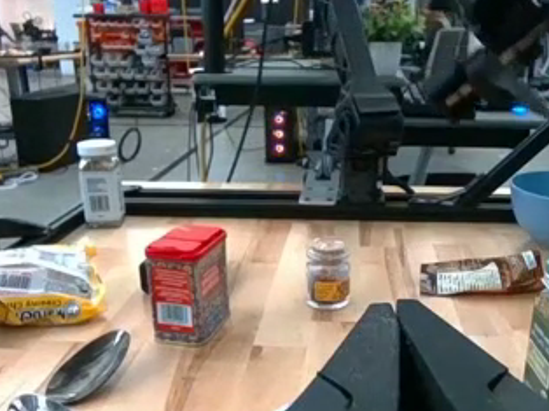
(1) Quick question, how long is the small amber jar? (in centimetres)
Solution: 6 cm
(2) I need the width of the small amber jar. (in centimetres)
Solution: 4 cm
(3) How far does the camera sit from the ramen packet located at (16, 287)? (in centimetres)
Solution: 47 cm
